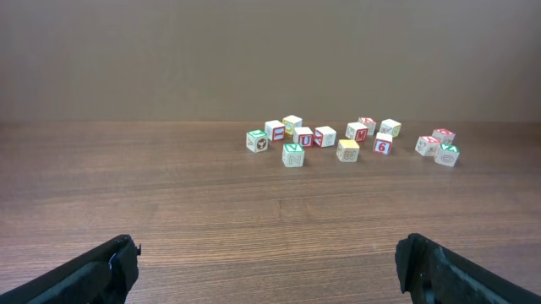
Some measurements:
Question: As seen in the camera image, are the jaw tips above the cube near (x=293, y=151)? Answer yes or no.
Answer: No.

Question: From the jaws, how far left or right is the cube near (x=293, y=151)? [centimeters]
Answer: Something like 3.8 centimetres to the right.

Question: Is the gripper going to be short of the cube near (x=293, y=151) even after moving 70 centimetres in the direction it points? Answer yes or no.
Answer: no

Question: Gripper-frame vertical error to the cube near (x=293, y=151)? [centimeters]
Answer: It's 12.9 centimetres down in the gripper's frame.

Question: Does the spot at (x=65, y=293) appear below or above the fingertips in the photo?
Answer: In the photo, the spot at (x=65, y=293) is below the fingertips.

